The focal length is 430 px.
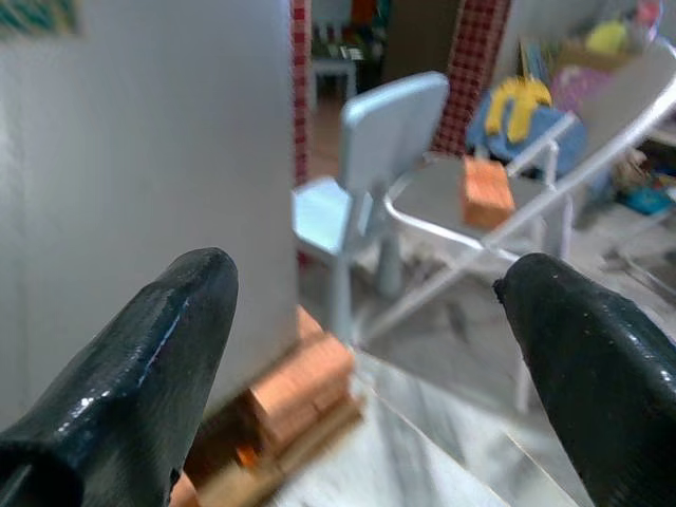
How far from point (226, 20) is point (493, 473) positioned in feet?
3.035

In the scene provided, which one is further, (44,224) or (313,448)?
(313,448)

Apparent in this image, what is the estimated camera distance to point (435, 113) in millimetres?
983

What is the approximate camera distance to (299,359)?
83.4 centimetres

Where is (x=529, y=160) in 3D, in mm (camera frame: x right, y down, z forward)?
(478, -222, 1061)

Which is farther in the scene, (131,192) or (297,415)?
(297,415)

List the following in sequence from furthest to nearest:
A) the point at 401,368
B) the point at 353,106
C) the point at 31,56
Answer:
the point at 401,368, the point at 353,106, the point at 31,56

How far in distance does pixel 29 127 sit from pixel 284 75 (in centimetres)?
29.1

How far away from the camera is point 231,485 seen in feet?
2.692

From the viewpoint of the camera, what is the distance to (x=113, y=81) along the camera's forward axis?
395mm

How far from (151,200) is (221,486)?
0.617 metres

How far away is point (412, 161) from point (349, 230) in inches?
9.31

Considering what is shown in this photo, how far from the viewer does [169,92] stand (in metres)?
0.440

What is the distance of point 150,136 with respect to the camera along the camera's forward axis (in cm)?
44.5

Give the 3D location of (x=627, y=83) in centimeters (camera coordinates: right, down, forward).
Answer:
(53.9, -30.7, 79.0)

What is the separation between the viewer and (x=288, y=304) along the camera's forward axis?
29.95 inches

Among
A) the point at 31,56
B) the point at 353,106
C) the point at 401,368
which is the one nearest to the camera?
the point at 31,56

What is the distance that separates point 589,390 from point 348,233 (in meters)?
0.894

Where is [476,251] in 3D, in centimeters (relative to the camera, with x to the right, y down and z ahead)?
(26.5, 0.6, 81.4)

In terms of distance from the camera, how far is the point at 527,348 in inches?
3.64

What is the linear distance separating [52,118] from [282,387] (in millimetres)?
573

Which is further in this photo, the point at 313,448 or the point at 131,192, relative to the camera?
the point at 313,448

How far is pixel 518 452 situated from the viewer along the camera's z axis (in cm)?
90.5
